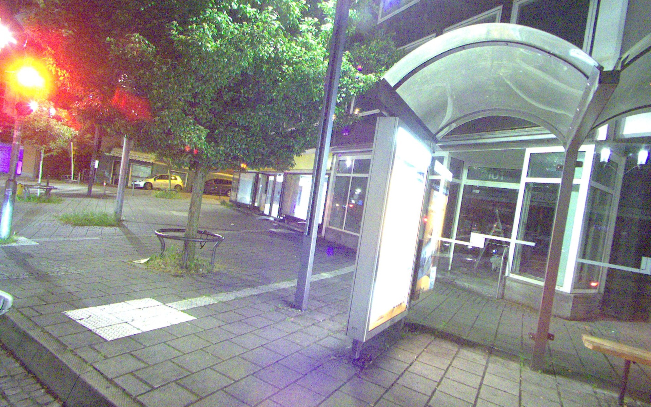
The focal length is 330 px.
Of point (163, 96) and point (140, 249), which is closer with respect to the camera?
point (163, 96)

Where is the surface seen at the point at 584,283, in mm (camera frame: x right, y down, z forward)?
(5125, 1352, 6653)

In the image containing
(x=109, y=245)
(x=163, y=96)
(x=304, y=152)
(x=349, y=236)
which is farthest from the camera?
(x=349, y=236)

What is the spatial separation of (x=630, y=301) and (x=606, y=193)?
78.9 inches

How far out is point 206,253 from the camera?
7.42 m

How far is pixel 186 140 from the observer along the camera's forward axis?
4.76 m

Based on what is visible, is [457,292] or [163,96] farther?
[457,292]

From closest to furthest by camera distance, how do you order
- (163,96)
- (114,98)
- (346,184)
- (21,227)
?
(163,96)
(114,98)
(21,227)
(346,184)

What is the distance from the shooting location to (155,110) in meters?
4.55

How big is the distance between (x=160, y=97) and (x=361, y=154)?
7536 mm

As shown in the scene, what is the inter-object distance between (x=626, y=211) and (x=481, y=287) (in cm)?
295

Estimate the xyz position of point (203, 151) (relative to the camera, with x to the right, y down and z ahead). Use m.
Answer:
(-1.93, -0.93, 5.23)

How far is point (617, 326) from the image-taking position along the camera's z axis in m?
5.75

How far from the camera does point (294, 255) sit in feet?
28.3

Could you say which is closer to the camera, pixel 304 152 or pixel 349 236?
pixel 304 152

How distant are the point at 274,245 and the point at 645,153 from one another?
8.48m

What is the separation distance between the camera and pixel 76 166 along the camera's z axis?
30.2 metres

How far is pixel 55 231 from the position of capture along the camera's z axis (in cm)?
800

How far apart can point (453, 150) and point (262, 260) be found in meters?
5.19

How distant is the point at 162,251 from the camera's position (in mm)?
7239

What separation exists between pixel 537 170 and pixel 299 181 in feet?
33.5

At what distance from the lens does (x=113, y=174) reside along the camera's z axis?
31942mm

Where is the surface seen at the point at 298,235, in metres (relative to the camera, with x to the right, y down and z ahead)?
(-1.05, 0.84, 12.60)
